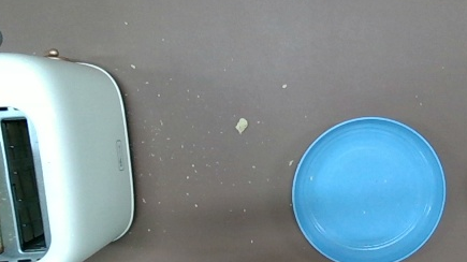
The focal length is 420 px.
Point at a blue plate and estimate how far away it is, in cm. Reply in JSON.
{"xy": [369, 179], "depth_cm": 55.1}
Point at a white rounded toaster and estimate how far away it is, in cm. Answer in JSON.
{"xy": [49, 113], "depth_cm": 38.3}
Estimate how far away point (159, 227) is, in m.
0.561
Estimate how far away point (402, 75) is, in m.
0.540
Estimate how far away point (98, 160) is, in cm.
44.8
